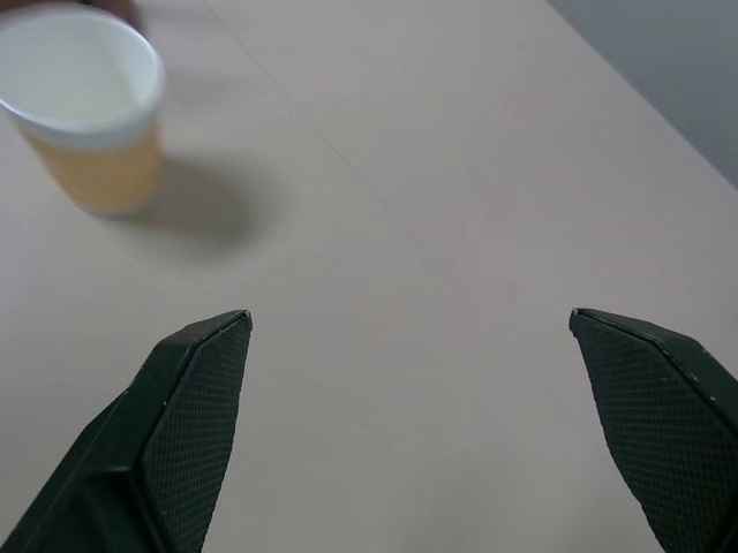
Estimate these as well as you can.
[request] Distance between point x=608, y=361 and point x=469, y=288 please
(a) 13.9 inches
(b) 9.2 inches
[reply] (b)
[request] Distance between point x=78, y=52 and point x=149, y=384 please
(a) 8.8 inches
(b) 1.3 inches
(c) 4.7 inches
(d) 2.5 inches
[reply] (a)
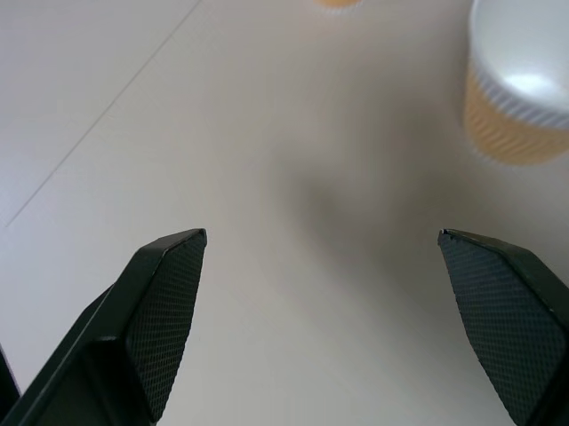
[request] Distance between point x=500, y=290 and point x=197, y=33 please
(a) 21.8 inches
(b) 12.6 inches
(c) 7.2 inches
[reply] (b)
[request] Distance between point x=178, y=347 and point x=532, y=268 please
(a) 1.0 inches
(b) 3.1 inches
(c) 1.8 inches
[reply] (b)
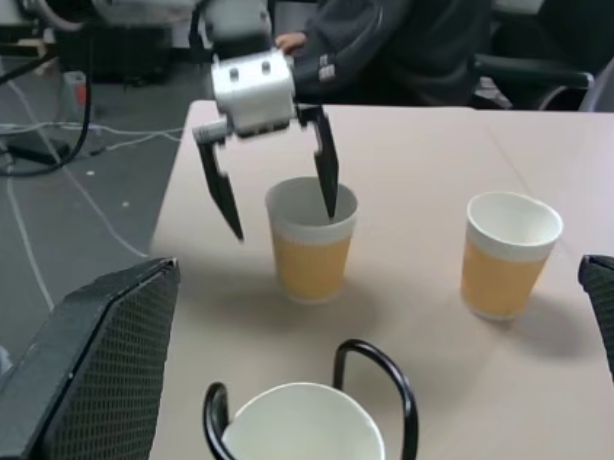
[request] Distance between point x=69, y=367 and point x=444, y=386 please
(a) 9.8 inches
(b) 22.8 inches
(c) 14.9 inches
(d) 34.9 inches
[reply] (c)
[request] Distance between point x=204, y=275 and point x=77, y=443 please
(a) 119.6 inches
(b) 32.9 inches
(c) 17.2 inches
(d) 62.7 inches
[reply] (c)
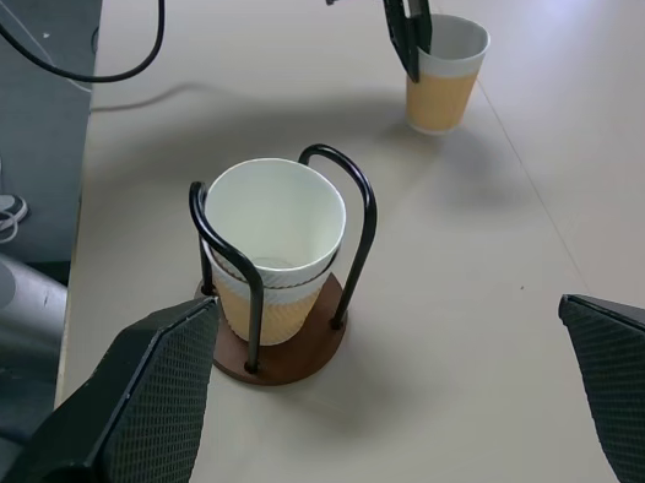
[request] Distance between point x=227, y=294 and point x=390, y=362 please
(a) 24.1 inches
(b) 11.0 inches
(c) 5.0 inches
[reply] (c)
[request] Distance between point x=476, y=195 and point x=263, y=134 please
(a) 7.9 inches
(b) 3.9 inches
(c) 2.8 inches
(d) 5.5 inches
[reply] (a)
